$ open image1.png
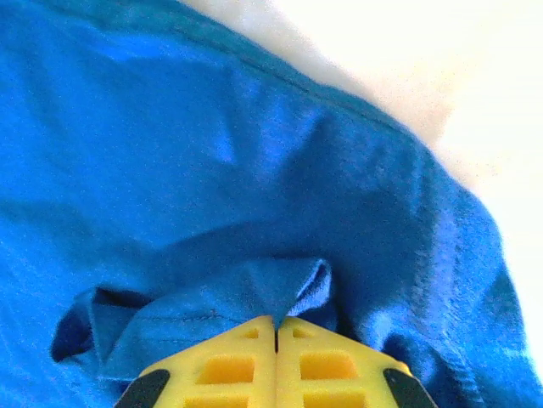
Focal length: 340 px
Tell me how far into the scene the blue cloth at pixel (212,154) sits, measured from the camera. Roughly 4 in.
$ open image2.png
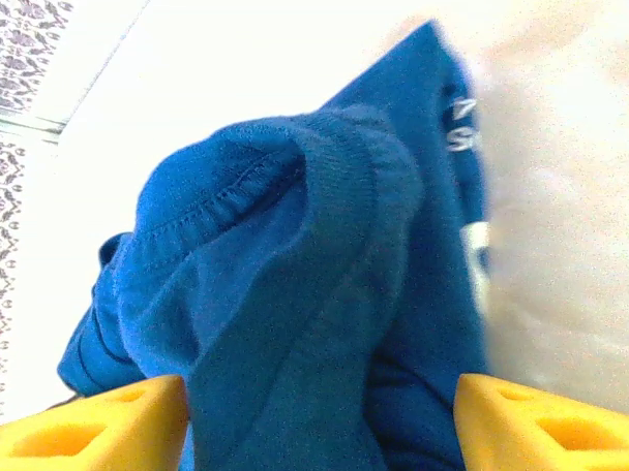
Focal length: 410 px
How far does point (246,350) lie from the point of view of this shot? Roughly 3 in.
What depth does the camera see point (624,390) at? Roughly 3 in.
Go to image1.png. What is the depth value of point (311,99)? Roughly 3 in.
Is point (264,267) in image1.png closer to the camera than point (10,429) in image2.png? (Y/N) N.
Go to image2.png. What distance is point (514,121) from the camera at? Roughly 4 in.
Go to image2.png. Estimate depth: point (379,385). Roughly 4 in.
